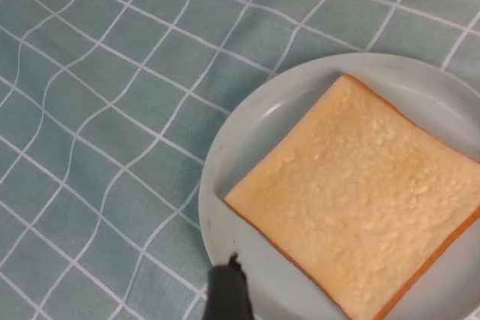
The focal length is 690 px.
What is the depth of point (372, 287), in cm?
37.9
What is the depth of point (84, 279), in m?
0.48
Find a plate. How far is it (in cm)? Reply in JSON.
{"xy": [434, 99], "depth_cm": 43.3}
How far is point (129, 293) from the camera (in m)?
0.47
